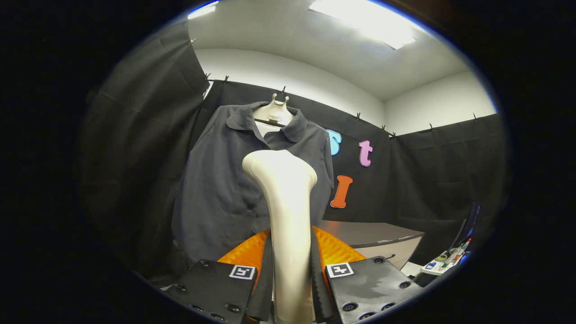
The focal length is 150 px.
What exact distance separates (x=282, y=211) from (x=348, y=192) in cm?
117.4

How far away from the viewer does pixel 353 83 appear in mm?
2038

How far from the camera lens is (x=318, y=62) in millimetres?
1783

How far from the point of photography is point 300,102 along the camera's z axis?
121.4 centimetres

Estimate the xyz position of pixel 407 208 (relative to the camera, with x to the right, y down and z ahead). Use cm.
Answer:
(108.1, 43.2, 101.6)

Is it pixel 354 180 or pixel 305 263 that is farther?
pixel 354 180

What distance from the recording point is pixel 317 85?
5.962 feet

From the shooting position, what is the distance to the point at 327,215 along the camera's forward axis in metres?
1.109

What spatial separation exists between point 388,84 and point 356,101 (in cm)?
78.8

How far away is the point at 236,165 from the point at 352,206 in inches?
43.33

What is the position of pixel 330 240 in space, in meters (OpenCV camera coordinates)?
(0.032, 0.070, 0.106)

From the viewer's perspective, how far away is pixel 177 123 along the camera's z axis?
2.409ft

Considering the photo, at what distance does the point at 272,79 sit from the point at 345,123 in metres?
1.224

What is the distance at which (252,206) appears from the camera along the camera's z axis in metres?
0.367

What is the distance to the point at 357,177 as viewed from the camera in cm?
120.4

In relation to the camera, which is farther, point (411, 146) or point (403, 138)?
point (403, 138)

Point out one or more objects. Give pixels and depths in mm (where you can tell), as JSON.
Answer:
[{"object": "hanger", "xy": [275, 110]}, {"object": "cream garment steamer", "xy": [285, 216], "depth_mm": 112}]

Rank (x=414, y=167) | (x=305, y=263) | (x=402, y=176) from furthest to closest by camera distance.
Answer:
(x=402, y=176) → (x=414, y=167) → (x=305, y=263)
